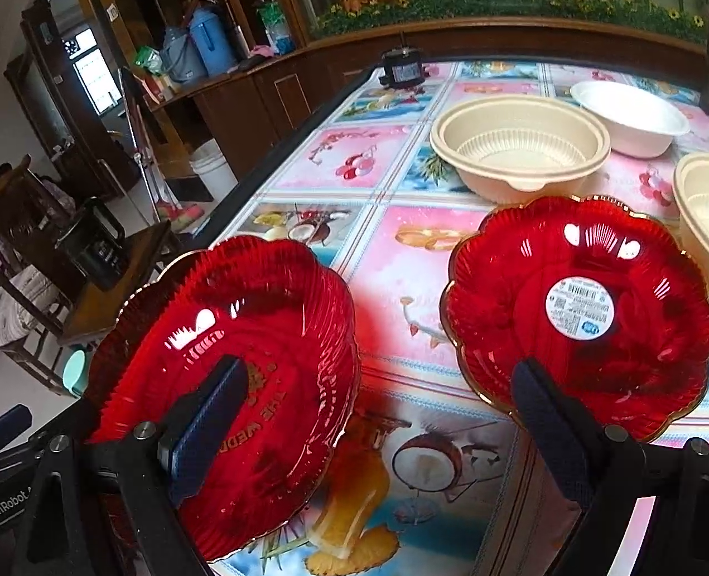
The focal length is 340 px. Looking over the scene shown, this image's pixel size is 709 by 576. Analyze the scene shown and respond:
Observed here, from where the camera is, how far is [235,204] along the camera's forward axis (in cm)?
35.1

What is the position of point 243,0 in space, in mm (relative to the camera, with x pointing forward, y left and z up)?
(1012, 501, 1196)

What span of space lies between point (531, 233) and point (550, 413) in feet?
0.459

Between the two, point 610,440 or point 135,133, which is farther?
point 135,133

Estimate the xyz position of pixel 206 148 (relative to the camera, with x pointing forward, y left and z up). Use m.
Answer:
(1.726, 0.866, 0.785)

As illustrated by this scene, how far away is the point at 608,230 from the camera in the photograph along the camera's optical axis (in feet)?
0.551

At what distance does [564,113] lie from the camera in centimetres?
22.9

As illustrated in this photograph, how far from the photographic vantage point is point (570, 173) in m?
0.172

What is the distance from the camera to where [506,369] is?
0.156 metres

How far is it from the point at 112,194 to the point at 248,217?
11.150 feet

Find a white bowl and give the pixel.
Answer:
(629, 117)

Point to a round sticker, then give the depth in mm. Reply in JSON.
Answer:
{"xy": [584, 308], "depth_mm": 165}

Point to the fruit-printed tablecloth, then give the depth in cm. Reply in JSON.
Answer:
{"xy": [383, 173], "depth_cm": 30.4}

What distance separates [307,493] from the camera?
110 mm

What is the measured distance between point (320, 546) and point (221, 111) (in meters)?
1.668

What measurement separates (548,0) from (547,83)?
2.736ft

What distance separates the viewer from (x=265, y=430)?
17.8 centimetres

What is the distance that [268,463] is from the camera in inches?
6.49

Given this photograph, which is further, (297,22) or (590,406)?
(297,22)

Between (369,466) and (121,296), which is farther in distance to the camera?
(121,296)
